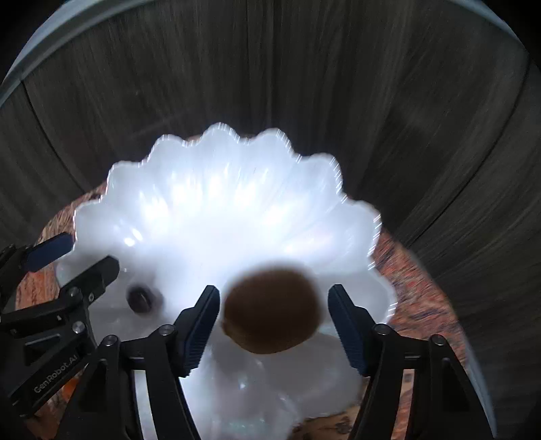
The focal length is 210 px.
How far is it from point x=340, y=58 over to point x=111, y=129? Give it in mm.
375 millimetres

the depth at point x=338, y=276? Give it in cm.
15.2 centimetres

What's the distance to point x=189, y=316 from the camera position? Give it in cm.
8.3 centimetres

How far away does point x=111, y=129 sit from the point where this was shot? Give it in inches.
9.8 inches

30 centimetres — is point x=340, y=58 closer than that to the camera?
yes

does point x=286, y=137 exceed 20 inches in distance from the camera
no

